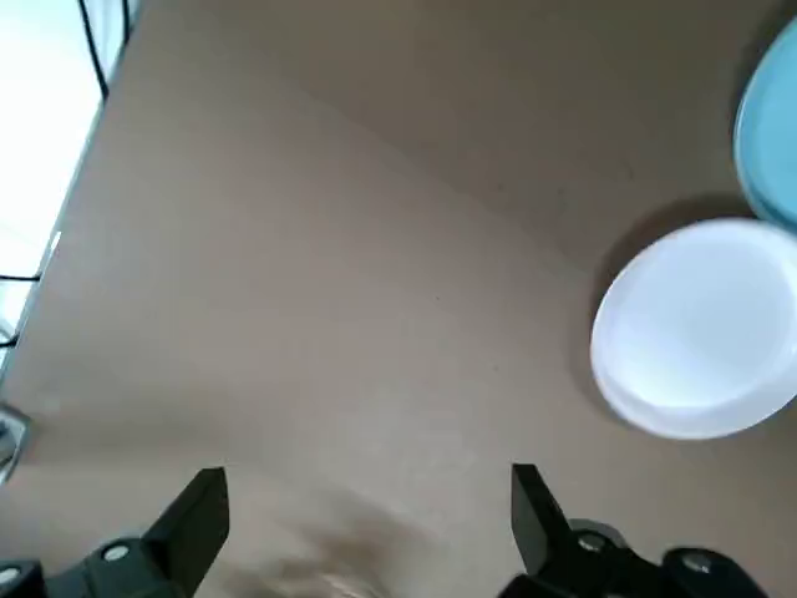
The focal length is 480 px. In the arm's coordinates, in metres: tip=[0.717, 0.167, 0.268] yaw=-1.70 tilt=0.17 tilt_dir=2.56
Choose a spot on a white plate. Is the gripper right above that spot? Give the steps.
White plate: pixel (696, 334)
Where the gripper would land: (414, 283)
Gap right in the picture ≈ 0.235 m
Gap up in the picture ≈ -0.041 m
Picture right, in the arm's axes = (cos(yaw), sin(yaw)) = (cos(-1.70), sin(-1.70)) = (-0.129, -0.992)
Picture up, in the arm's axes = (-sin(yaw), cos(yaw)) = (0.992, -0.129)
Move = gap right × picture right + gap up × picture up = 0.235 × (-0.129, -0.992) + (-0.041) × (0.992, -0.129) = (-0.071, -0.228) m
Target = tip + move = (0.717, 0.167) + (-0.071, -0.228) = (0.646, -0.061) m
Length of the move = √((-0.071)² + (-0.228)²) = 0.239 m
Lined up (within 0.02 m)? 0.239 ≥ 0.02, so no
